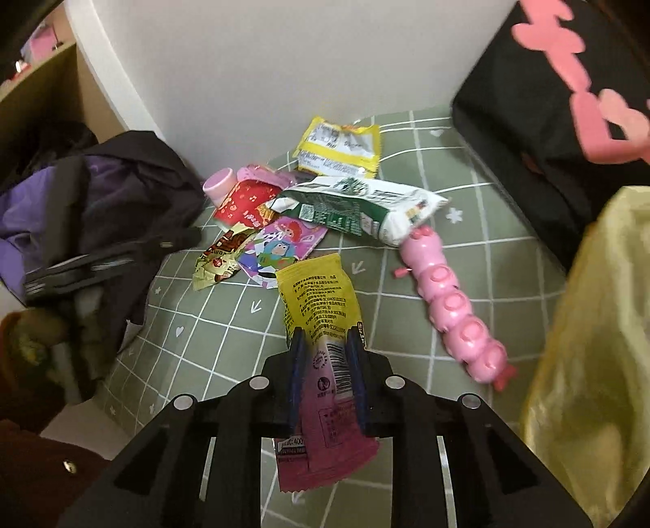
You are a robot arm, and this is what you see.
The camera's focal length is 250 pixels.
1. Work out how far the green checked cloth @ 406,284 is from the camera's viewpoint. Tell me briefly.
It's 20.2 centimeters away.
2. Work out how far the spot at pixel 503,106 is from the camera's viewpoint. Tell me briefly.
It's 12.3 centimeters away.
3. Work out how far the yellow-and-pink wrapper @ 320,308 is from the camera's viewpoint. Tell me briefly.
It's 12.8 centimeters away.
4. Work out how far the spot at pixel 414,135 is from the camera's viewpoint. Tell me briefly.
It's 22.0 centimeters away.
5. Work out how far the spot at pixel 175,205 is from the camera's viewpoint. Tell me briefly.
It's 36.6 centimeters away.
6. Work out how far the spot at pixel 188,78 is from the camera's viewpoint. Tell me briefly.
It's 25.5 centimeters away.
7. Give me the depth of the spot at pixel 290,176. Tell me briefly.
It's 28.9 centimeters away.
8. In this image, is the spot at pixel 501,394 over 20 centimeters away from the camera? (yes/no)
no
